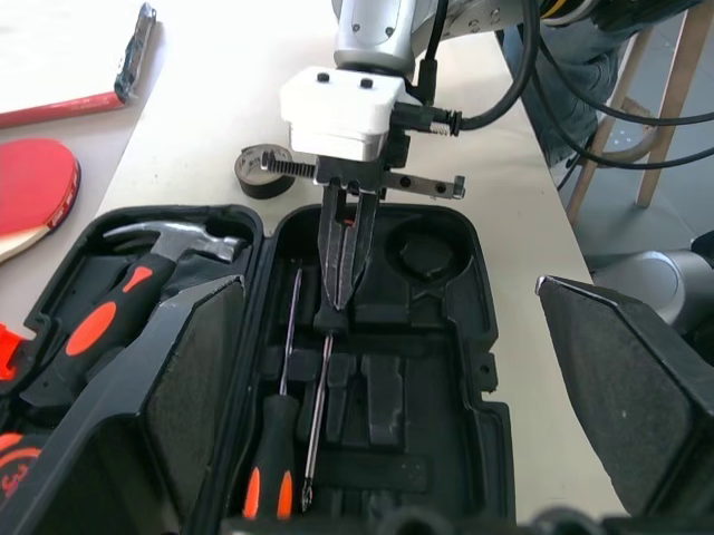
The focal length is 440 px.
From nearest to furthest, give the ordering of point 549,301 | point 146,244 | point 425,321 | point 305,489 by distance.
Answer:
point 549,301
point 305,489
point 425,321
point 146,244

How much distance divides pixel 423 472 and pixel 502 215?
0.186m

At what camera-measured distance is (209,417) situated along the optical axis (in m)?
0.079

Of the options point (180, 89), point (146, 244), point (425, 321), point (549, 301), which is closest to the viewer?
point (549, 301)

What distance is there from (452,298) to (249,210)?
0.151 meters

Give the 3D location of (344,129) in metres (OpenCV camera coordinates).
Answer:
(-0.006, -0.056, 0.176)

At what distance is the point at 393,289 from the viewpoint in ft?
0.868

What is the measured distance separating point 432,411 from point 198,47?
0.484 meters

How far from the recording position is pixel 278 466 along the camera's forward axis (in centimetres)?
21.0

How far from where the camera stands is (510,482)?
20.0 cm

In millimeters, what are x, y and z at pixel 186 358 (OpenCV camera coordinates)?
(-27, 14, 71)

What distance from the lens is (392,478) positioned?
21.6 centimetres

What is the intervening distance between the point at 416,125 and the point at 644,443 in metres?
0.166

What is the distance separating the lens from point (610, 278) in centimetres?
40.1

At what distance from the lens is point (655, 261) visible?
15.24 inches

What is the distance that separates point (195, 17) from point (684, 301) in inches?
24.22

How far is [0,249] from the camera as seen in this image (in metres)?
0.336

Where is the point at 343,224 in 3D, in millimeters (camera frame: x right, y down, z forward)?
(-8, -24, 239)

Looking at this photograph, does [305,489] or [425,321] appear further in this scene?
[425,321]

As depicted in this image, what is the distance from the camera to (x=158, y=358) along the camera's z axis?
66mm

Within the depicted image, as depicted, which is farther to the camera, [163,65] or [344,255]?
[163,65]

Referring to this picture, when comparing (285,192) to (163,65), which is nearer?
(285,192)
